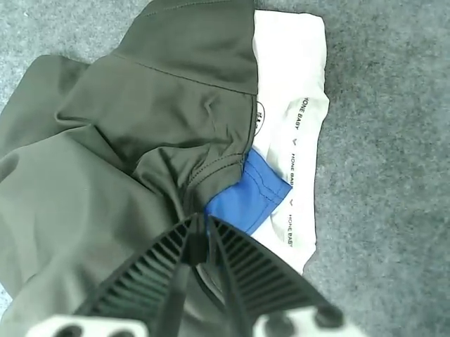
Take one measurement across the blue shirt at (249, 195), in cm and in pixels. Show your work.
Physical size ~ 3.6 cm
Endpoints: (235, 184), (271, 213)
Apparent size = sqrt((271 - 235)**2 + (213 - 184)**2) = 46 px
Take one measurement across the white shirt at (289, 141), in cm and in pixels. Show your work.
Physical size ~ 5.1 cm
Endpoints: (253, 141), (317, 142)
Apparent size = sqrt((317 - 253)**2 + (142 - 141)**2) = 64 px
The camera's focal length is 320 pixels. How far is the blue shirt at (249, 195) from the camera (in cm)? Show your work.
Depth = focal length * physical size / apparent size = 320 * 3.6 / 46 = 25.0 cm
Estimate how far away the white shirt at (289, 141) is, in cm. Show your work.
Depth = focal length * physical size / apparent size = 320 * 5.1 / 64 = 25.5 cm
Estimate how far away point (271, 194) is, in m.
0.243
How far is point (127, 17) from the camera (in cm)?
27.7
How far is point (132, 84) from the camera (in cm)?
25.0
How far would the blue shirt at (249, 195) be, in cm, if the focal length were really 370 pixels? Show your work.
Depth = focal length * physical size / apparent size = 370 * 3.6 / 46 = 29.0 cm
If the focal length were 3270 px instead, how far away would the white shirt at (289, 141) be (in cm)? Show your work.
Depth = focal length * physical size / apparent size = 3270 * 5.1 / 64 = 260.6 cm
